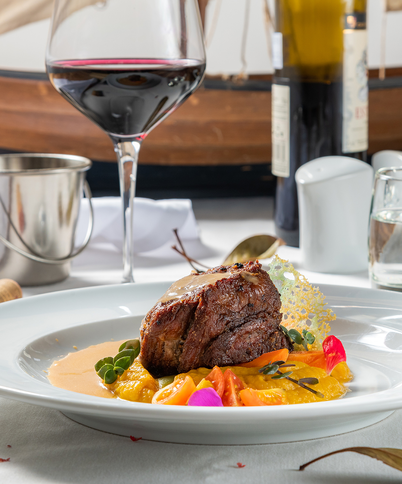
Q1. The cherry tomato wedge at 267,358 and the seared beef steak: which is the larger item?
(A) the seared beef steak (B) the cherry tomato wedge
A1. A

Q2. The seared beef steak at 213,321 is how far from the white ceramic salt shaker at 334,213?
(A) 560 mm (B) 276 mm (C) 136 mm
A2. B

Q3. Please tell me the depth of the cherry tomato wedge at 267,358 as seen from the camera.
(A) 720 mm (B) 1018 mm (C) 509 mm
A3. C

